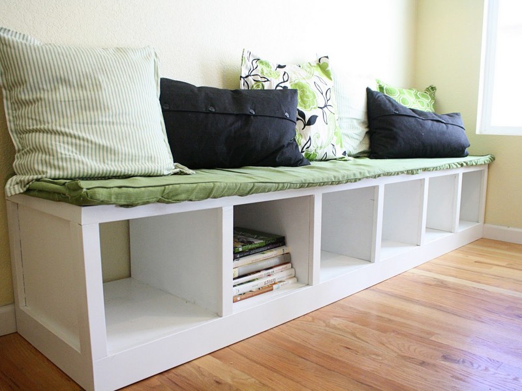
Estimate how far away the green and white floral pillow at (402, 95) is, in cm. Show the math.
Opposite edges: (377, 90), (435, 96)
Actual size ~ 33.2 cm
Apparent size = sqrt((435 - 377)**2 + (96 - 90)**2) = 58 px
Focal length ~ 480 px
Depth = focal length * actual size / apparent size = 480 * 33.2 / 58 = 274.8 cm
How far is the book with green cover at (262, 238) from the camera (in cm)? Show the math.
Opposite edges: (233, 238), (284, 238)
Actual size ~ 17.3 cm
Apparent size = 284 - 233 = 51 px
Depth = focal length * actual size / apparent size = 480 * 17.3 / 51 = 162.8 cm
